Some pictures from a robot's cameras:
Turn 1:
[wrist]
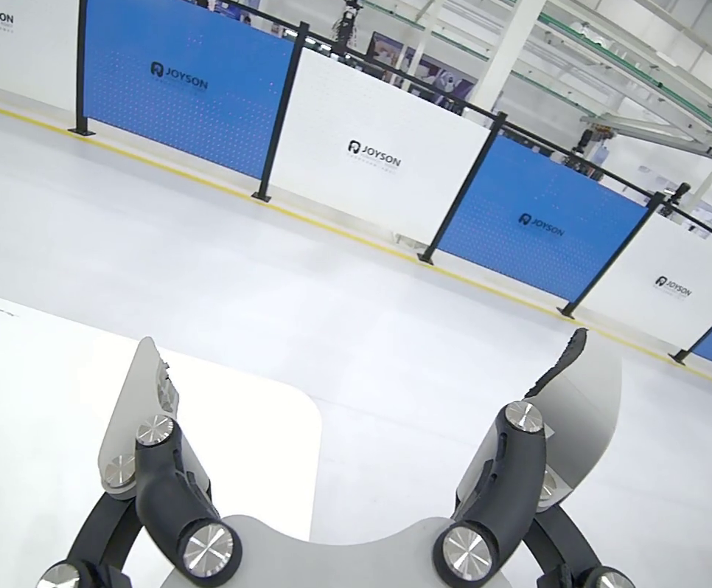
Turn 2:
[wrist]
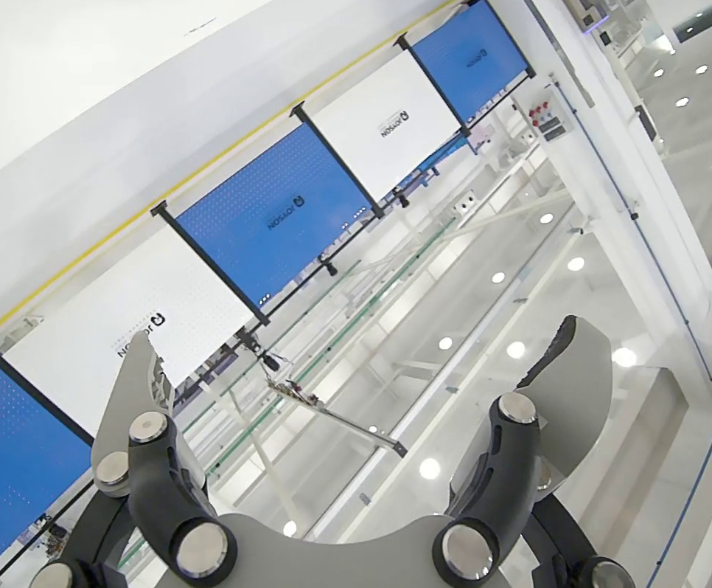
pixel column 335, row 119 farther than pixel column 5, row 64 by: 2.43 m.
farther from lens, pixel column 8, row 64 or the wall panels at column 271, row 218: The wall panels at column 271, row 218.
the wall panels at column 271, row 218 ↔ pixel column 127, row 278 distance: 1.01 m.
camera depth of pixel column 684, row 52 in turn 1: 3.55 m.
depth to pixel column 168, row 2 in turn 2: 0.27 m.
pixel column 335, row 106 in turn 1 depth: 2.19 m.
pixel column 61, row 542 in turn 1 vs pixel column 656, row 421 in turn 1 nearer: Pixel column 61, row 542 in turn 1.
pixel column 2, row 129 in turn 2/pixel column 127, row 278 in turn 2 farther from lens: Pixel column 127, row 278 in turn 2.
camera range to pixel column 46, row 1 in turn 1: 1.81 m.
